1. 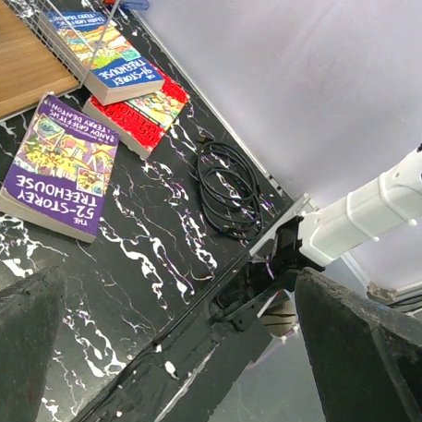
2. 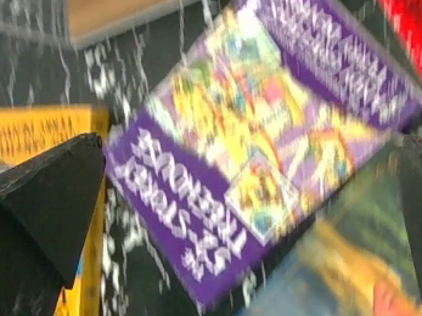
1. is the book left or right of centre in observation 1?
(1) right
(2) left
2
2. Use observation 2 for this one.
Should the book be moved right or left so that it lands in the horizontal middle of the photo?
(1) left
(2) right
1
